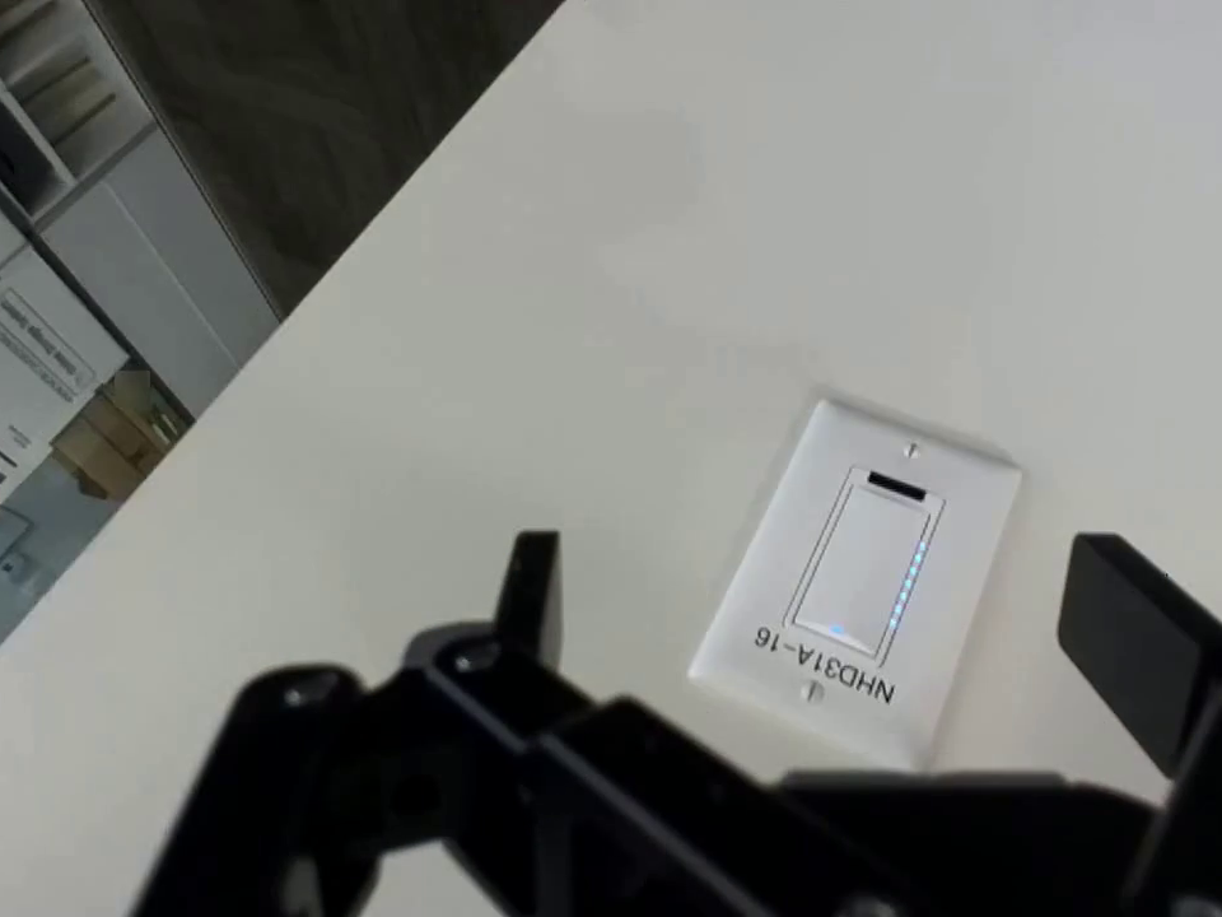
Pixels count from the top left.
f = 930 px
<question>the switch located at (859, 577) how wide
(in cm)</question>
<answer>3.4 cm</answer>
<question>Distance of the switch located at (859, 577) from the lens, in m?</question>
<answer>0.312 m</answer>
